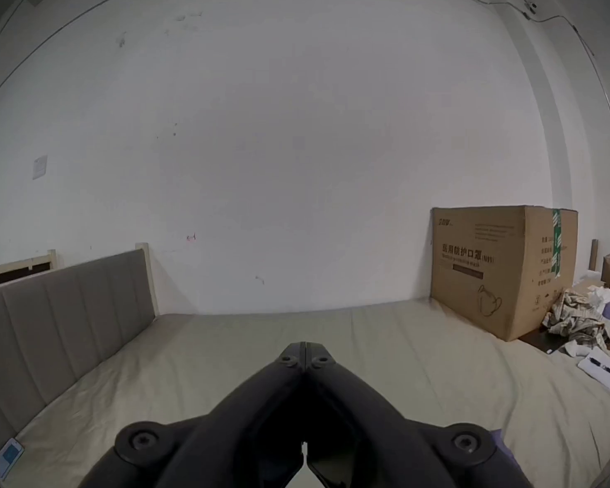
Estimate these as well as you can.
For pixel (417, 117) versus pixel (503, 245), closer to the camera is pixel (503, 245).
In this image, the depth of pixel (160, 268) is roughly one hundred eight centimetres.
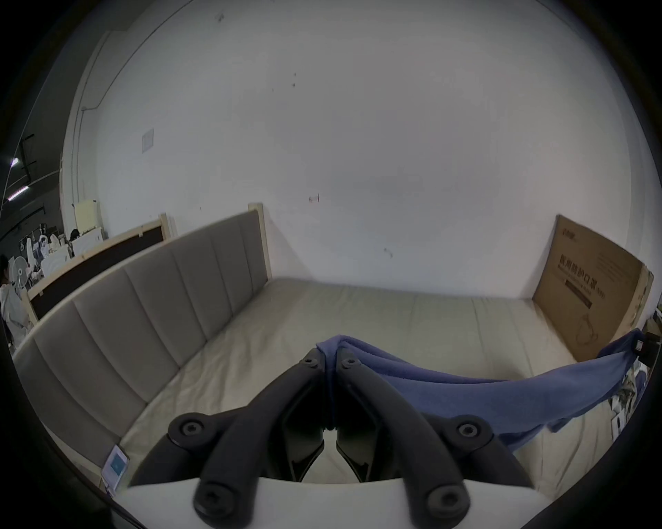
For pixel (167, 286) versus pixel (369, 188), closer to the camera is pixel (167, 286).
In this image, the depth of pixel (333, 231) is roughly eighty-five centimetres.
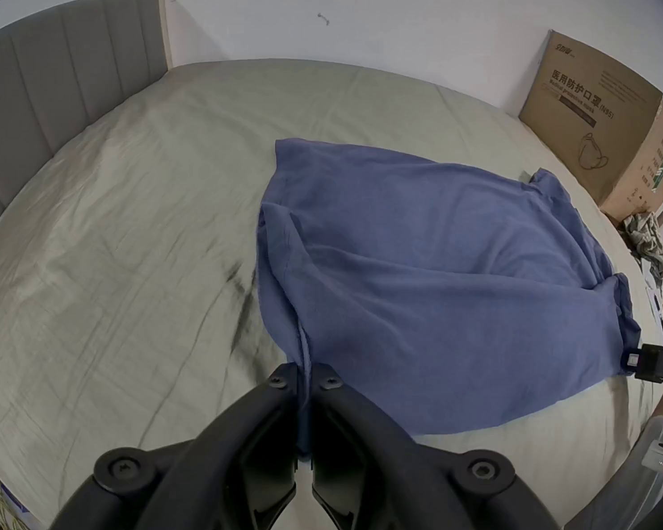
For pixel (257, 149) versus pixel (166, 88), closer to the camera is pixel (257, 149).
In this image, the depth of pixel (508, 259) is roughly twenty-four centimetres.
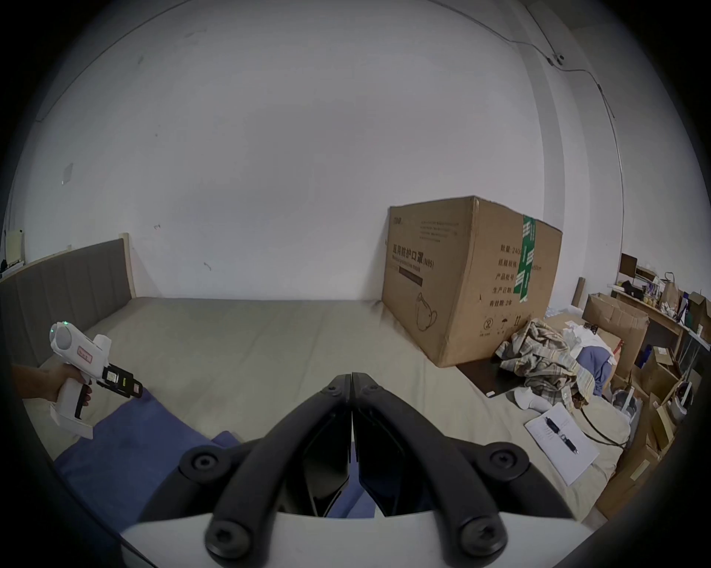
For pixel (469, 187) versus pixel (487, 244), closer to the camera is pixel (487, 244).
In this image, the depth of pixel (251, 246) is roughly ninety-three centimetres.
